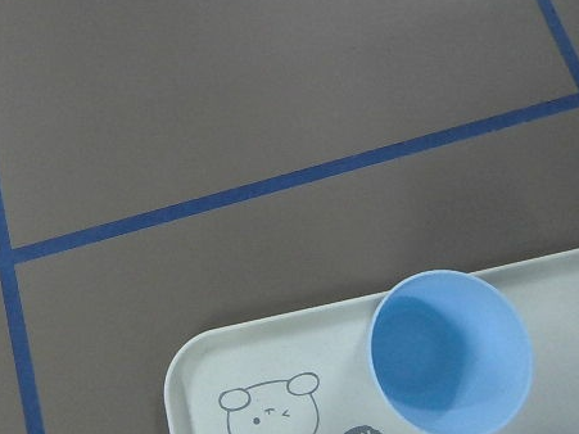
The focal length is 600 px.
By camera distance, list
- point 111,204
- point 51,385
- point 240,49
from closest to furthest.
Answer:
1. point 51,385
2. point 111,204
3. point 240,49

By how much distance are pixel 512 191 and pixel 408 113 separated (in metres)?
0.084

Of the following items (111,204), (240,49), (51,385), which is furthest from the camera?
(240,49)

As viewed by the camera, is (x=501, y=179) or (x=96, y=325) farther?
(x=501, y=179)

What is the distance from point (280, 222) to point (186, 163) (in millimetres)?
73

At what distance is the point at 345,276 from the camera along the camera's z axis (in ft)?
1.239

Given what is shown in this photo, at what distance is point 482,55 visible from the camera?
0.416 metres

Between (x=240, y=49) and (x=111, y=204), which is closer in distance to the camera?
(x=111, y=204)

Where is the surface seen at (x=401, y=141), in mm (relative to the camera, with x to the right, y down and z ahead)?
(74, -50, 399)

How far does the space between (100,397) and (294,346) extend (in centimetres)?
11.9

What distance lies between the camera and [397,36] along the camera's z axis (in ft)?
1.367

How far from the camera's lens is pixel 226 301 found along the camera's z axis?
1.218 feet

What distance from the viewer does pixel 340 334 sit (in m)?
0.368

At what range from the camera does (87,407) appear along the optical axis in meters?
0.353

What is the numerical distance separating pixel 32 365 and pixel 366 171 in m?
0.240

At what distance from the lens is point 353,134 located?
39.9cm

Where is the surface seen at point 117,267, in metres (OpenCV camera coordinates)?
(-0.108, 0.032, 0.373)

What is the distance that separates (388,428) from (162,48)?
0.938 ft

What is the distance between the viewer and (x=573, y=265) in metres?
0.382

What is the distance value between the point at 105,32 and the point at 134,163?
100mm

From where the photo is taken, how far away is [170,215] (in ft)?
1.253

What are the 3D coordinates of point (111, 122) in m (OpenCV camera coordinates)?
(-0.120, -0.063, 0.394)

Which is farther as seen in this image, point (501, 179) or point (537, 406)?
point (501, 179)
